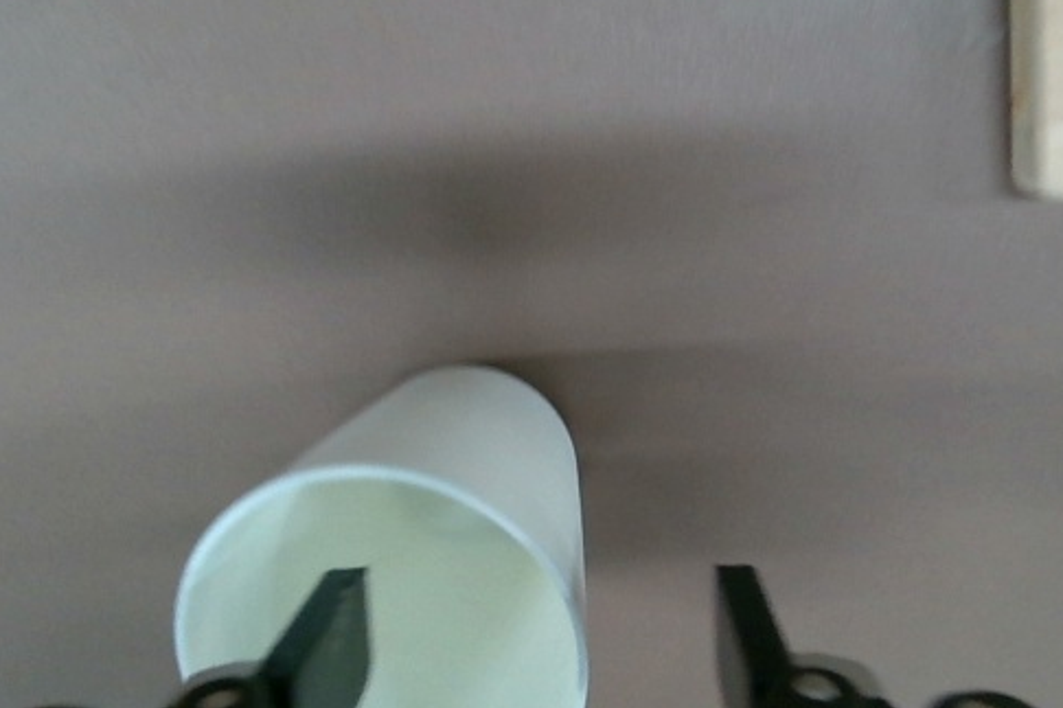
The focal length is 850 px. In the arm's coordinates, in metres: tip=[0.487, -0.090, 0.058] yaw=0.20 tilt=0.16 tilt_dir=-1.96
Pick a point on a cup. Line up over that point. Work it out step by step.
Cup: pixel (456, 562)
Spot straight below the gripper: (574, 457)
Error right in the image: about -0.029 m
Error up in the image: about -0.022 m
Image right, in the arm's axes = (cos(yaw), sin(yaw)) = (cos(0.20), sin(0.20)) = (0.980, 0.199)
Image up, in the arm's axes = (-sin(yaw), cos(yaw)) = (-0.199, 0.980)
Move = error right * image right + error up * image up = -0.029 * (0.980, 0.199) + (-0.022) * (-0.199, 0.980) = (-0.024, -0.027) m
Goal = tip + move = (0.487, -0.090) + (-0.024, -0.027) = (0.463, -0.117) m
Distance to move = sqrt((-0.024)^2 + (-0.027)^2) = 0.036 m
Lined up before moving (within 0.02 m)? 0.036 >= 0.02, so no
